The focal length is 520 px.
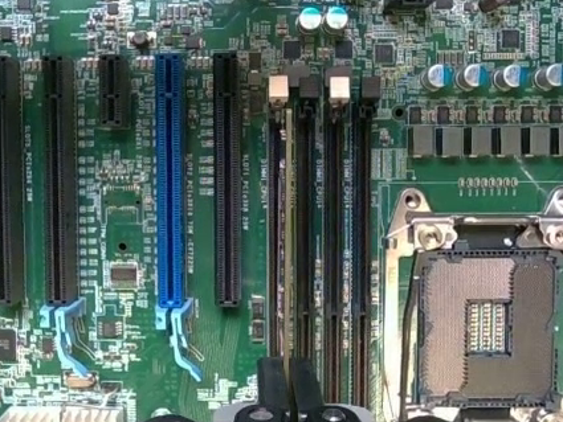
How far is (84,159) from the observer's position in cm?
18.9

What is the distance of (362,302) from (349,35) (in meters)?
0.099

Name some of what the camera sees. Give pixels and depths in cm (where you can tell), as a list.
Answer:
- ram (288,236)
- open CPU socket (484,330): 20.1 cm

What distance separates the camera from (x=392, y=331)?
7.86 inches

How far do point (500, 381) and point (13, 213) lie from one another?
19.0cm

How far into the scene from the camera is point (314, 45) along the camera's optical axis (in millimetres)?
189

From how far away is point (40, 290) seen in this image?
0.633ft

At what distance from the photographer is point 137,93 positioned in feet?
0.616

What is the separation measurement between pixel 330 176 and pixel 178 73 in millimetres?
67

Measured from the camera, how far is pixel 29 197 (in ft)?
0.620

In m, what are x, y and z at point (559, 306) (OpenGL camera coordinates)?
(0.103, -0.035, -0.202)

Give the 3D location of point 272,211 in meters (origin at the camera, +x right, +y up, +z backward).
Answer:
(-0.004, 0.000, -0.193)

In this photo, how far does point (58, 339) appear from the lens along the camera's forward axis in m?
0.180

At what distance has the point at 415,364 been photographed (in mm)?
201

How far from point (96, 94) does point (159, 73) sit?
0.027m
